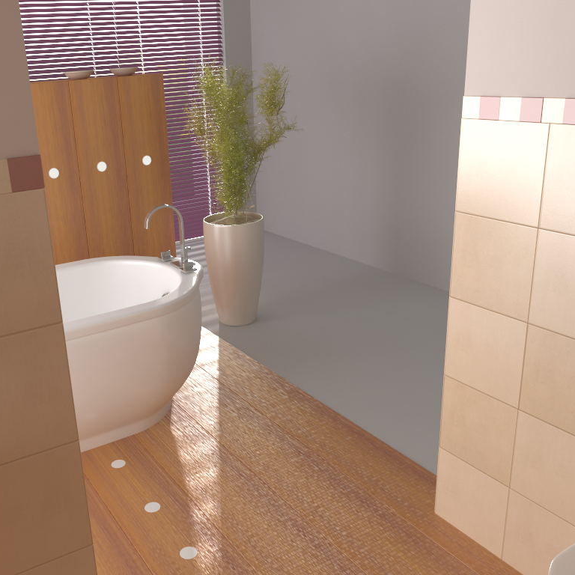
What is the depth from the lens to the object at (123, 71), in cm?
379.9
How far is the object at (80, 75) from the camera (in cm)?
368.1
